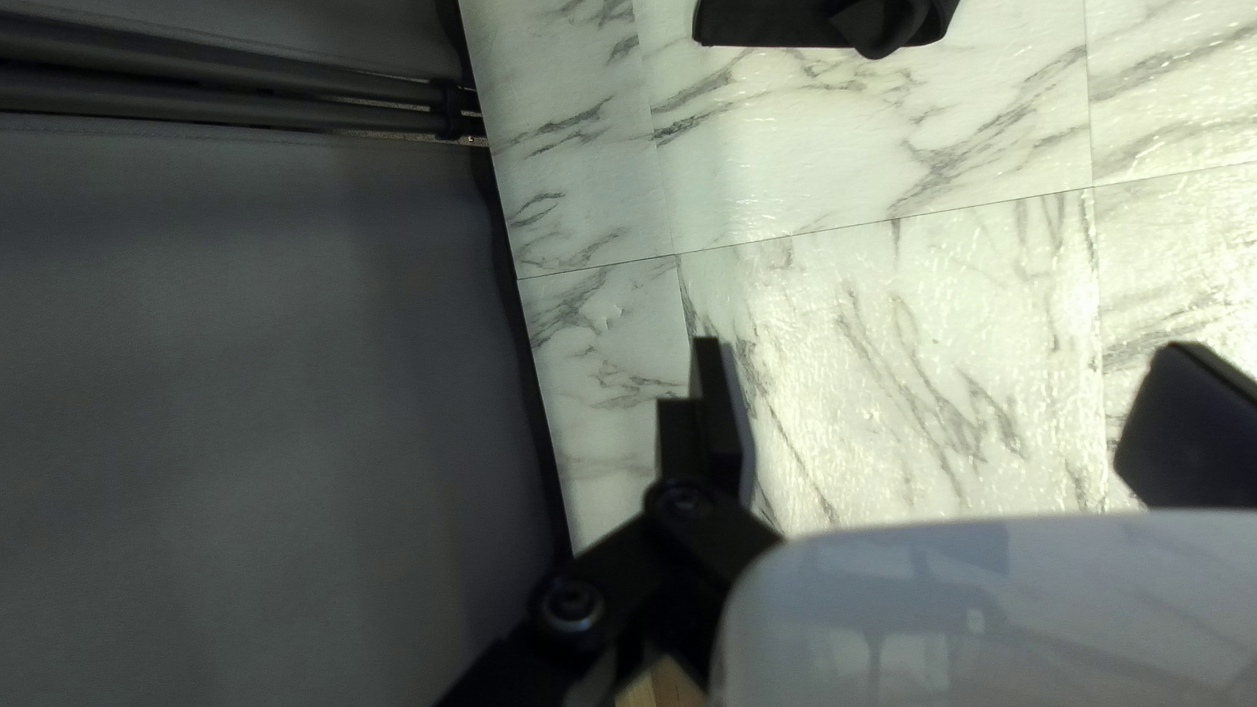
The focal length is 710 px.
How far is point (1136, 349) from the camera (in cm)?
50.5
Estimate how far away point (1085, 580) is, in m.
0.07
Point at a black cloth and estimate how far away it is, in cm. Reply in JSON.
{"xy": [892, 28], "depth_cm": 48.4}
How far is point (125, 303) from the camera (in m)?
0.37
